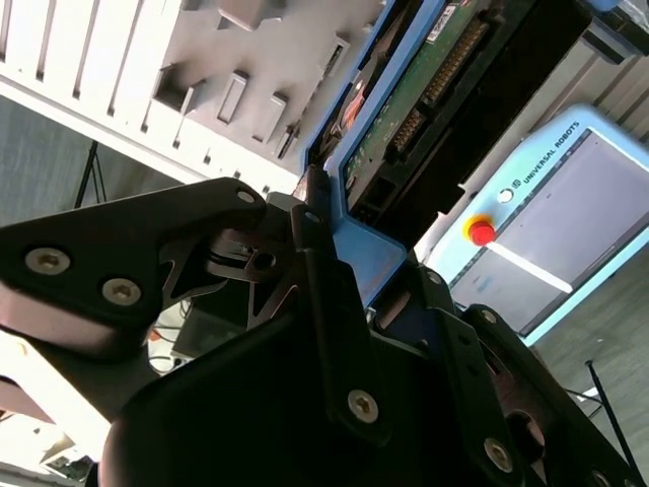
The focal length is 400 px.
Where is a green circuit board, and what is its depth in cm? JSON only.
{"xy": [427, 65], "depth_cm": 12.4}
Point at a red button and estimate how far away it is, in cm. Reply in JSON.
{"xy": [481, 232], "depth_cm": 46.5}
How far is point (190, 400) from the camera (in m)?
0.063
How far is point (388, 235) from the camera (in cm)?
13.2
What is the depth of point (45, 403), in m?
0.071
